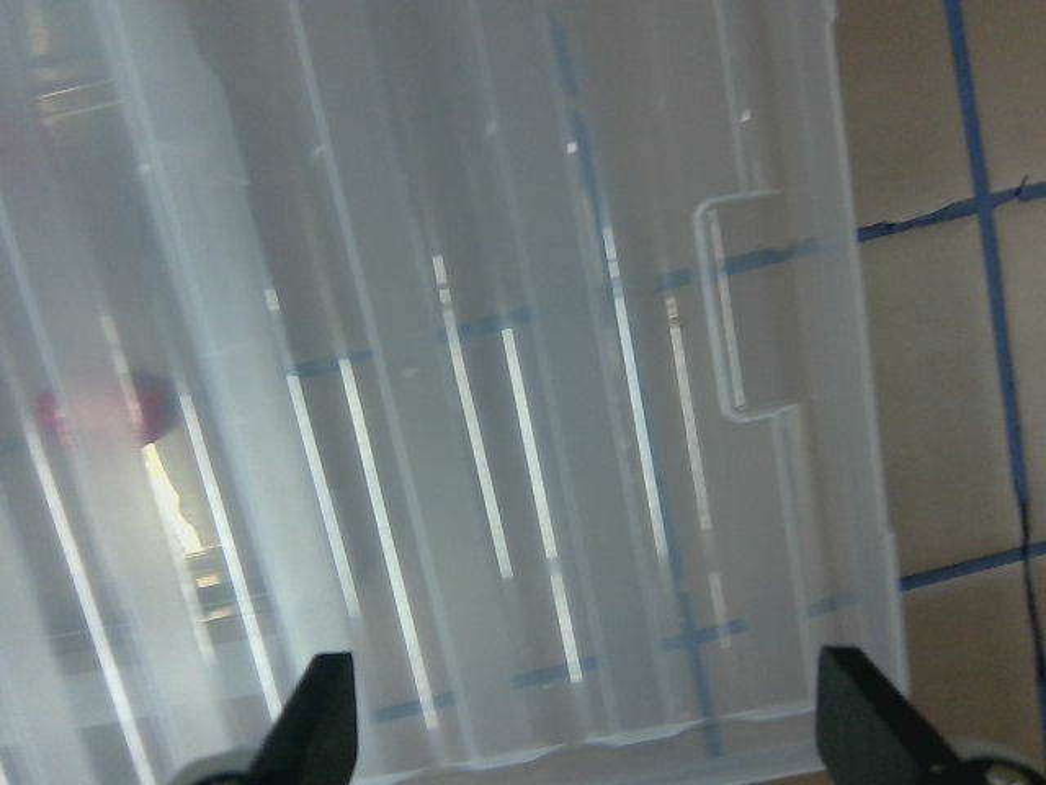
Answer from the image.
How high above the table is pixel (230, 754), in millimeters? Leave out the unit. 22
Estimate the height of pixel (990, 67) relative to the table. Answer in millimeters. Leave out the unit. 0
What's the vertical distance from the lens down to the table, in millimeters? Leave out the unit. 461
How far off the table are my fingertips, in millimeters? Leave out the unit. 316
